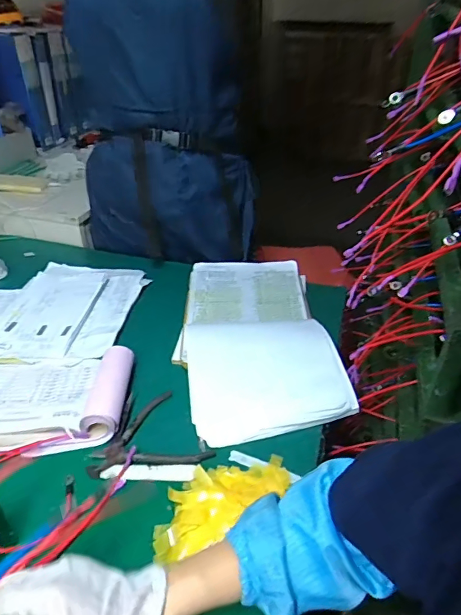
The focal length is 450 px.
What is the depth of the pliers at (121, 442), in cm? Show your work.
Edges: (91, 455), (171, 396)
Actual size across the line of sight: about 12.5 cm
Size in pixels = sqrt((171 - 91)^2 + (455 - 396)^2) = 99 px
Depth = focal length * actual size / size in pixels = 450 * 12.5 / 99 = 56.8 cm
